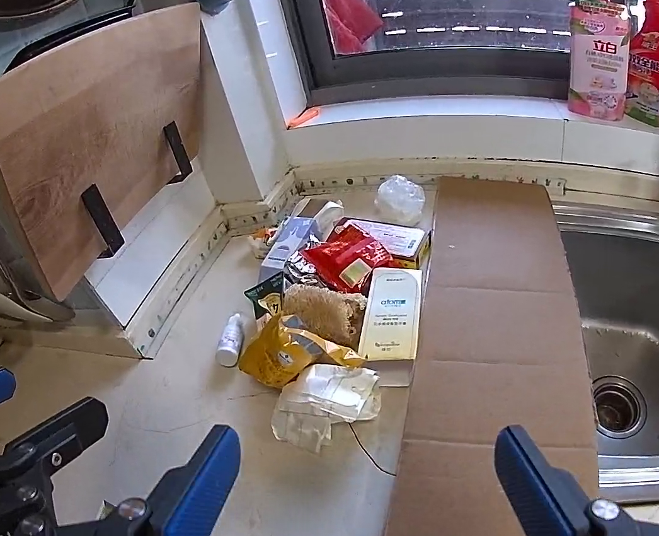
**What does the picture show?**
A kitchen counter with a pile of wrappers, boxes and other clutter beside a flat piece of cardboard and a metal sink, with blue-tipped grippers in the foreground.

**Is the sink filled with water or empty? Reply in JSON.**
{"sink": "empty"}

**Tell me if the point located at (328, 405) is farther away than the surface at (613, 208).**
No

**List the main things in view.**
Wrappers, boxes, small white bottle, brown sponge-like item, plastic bags, cardboard, sink, wooden board, window, grippers

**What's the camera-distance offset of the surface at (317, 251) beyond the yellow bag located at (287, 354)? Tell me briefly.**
I'd say 11.4 cm.

